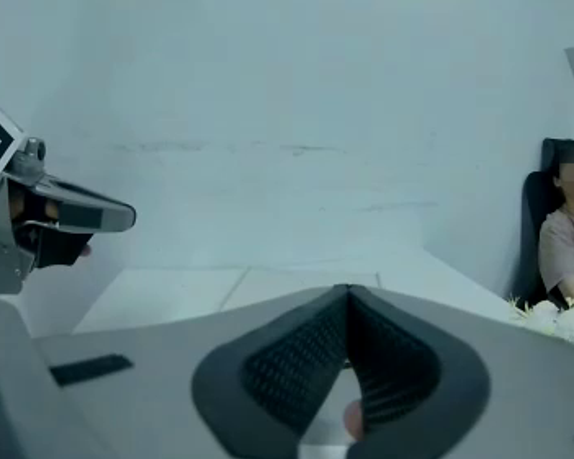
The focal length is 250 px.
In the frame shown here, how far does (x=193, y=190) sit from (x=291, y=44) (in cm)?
40.5

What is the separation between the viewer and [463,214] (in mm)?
681

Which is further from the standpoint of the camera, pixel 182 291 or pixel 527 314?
pixel 182 291

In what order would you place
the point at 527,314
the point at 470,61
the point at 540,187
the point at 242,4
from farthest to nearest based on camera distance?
the point at 540,187 → the point at 470,61 → the point at 242,4 → the point at 527,314

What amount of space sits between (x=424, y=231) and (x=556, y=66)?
1.074 metres

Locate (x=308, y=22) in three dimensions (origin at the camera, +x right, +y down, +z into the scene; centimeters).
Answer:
(2.6, -48.2, 45.3)

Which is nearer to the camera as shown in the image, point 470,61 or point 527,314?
point 527,314

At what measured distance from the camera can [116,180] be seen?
0.540 meters

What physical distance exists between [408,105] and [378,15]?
10.35 inches

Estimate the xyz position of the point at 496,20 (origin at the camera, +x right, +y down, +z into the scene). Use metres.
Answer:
(0.714, -0.712, 0.456)

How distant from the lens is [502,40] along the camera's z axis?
0.483 metres

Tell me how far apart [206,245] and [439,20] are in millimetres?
905

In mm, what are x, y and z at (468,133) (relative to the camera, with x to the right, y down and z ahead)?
(559, -281, 590)

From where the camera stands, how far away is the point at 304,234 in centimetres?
62.8

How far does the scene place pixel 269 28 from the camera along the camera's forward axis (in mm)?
454

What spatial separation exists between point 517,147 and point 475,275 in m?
0.523

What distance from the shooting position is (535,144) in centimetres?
63.8

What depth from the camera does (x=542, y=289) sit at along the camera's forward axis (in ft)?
2.344

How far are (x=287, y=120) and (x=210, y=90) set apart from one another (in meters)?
0.186

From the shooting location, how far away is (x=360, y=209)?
24.64 inches

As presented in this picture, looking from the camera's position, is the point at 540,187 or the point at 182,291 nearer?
the point at 182,291

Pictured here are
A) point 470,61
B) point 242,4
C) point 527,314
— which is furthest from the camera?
point 470,61

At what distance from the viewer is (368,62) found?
1.632 feet
